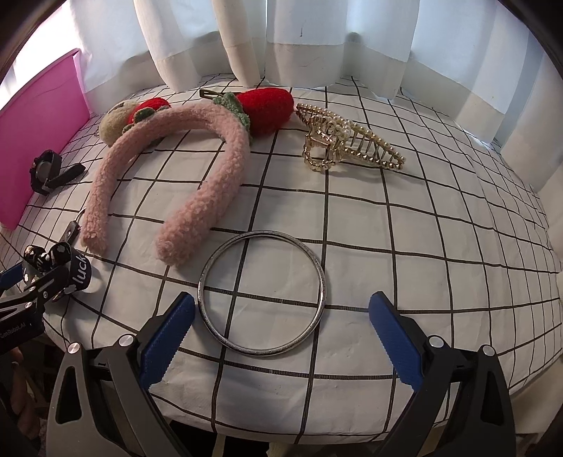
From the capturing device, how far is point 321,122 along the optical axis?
0.149 m

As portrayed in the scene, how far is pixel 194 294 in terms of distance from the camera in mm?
115

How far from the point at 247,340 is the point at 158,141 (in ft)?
0.685

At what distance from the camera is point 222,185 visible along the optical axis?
0.408 feet

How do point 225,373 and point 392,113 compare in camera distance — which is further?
point 392,113

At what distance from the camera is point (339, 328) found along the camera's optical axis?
0.107 metres

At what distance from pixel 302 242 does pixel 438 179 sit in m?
0.153

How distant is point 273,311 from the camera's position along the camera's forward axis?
0.112 m

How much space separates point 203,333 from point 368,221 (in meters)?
0.125

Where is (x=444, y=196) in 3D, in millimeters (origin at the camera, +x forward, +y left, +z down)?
(153, -146, -37)

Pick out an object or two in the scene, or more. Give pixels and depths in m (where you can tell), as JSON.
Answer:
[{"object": "red strawberry", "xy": [267, 105], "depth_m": 0.160}, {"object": "big metal bangle", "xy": [260, 294]}]

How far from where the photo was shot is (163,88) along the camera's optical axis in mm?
280

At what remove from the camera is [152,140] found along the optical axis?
0.176 metres

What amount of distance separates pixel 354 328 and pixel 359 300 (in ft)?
0.053

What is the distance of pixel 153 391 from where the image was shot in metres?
0.085

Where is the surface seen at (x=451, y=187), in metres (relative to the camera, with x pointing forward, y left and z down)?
(0.159, -0.163, -0.049)

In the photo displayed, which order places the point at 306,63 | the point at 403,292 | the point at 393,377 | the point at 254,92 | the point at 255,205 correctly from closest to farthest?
the point at 393,377 → the point at 403,292 → the point at 255,205 → the point at 254,92 → the point at 306,63

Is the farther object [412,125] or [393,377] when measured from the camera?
[412,125]
